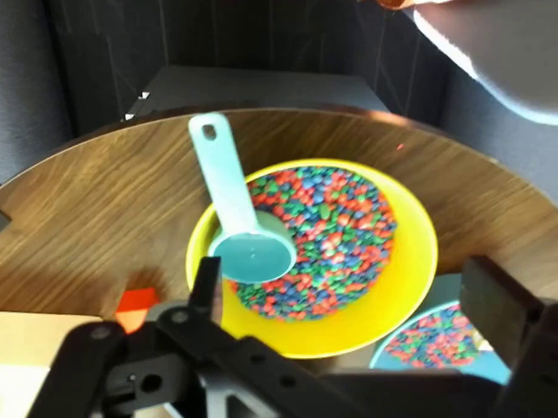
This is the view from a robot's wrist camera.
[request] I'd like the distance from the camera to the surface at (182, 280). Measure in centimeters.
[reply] ~39.7cm
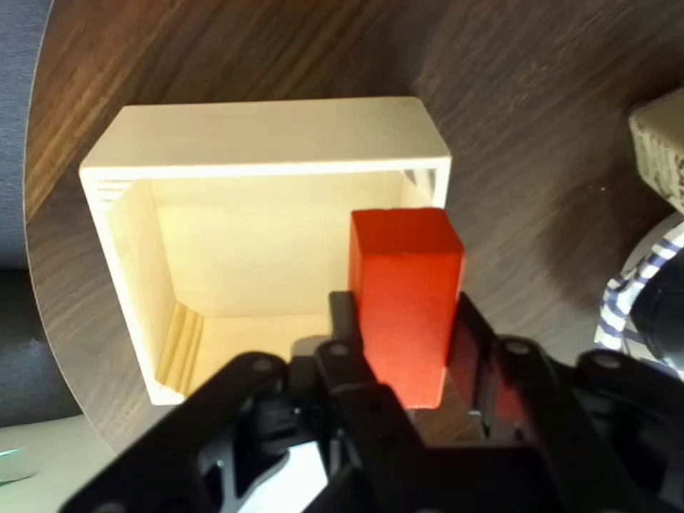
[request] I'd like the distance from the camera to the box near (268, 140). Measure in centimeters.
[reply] ~19.9cm
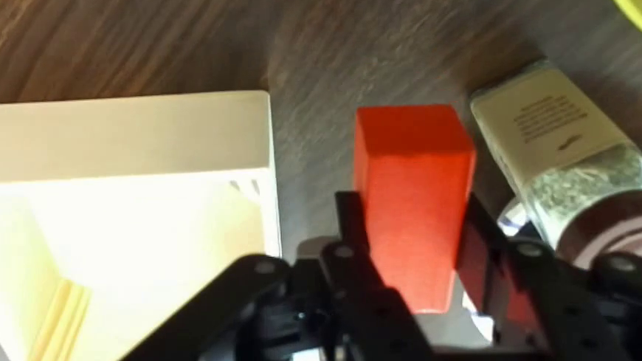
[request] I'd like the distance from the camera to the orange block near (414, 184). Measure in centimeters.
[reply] ~14.5cm
